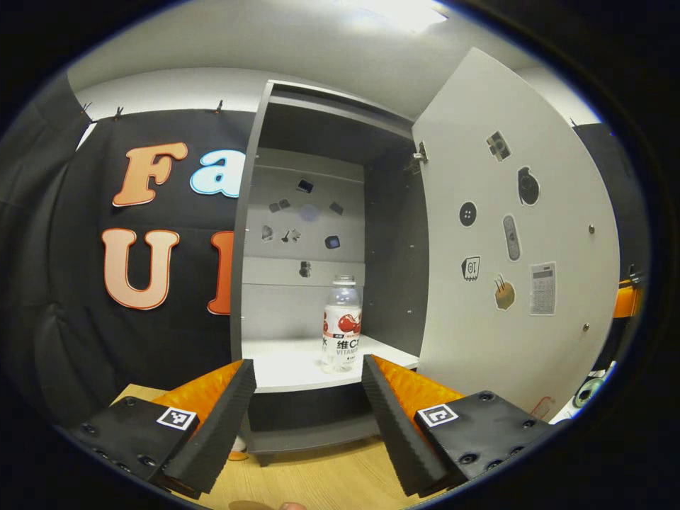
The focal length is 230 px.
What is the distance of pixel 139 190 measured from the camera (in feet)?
1.81

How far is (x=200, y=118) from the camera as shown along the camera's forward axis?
688mm

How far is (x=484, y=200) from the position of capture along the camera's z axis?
312 mm

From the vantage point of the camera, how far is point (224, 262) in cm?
64.1

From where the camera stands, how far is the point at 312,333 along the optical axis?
1.945 ft

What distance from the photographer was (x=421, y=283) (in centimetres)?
44.9

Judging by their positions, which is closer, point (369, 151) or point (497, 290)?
point (497, 290)

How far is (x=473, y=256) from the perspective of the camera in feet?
1.09

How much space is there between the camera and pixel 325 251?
25.08 inches

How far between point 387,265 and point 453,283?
222 mm

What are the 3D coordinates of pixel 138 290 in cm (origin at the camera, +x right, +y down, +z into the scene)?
(-65.4, 13.6, 51.7)

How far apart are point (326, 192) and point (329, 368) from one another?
1.789 feet

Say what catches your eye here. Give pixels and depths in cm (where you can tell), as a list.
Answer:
- white shelf (286, 365): 37.3 cm
- small plush toy (239, 445)
- clear bottle (341, 326)
- grey cabinet (250, 212)

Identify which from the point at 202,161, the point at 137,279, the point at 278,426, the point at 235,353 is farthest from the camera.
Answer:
the point at 202,161

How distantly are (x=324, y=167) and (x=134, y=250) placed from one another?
716 mm

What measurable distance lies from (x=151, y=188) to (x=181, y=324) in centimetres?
57.2

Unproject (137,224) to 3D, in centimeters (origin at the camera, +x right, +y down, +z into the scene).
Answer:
(-68.7, -12.4, 53.9)

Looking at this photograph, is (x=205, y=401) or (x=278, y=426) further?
(x=278, y=426)
